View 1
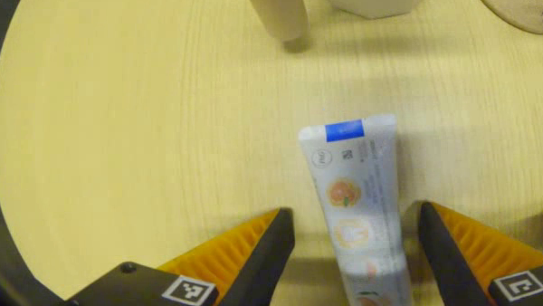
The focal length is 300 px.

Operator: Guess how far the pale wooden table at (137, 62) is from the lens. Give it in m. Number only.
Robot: 0.20
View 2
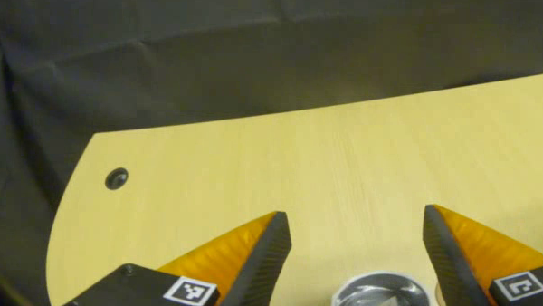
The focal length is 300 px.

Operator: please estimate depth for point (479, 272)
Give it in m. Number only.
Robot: 0.08
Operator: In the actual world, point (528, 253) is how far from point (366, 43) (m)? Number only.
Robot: 0.53
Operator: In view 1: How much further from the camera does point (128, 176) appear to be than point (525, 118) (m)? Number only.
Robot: 0.07
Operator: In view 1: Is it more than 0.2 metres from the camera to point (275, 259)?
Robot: no
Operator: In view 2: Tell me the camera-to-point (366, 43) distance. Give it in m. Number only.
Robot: 0.51
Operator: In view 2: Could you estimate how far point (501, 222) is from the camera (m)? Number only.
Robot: 0.31
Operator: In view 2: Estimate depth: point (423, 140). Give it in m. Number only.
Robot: 0.46
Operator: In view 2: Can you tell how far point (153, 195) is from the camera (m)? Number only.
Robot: 0.49
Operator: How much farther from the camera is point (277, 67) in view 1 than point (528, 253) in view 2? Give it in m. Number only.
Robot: 0.10
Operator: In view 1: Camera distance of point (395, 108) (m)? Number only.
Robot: 0.15
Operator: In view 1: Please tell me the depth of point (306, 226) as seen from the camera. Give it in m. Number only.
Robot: 0.16
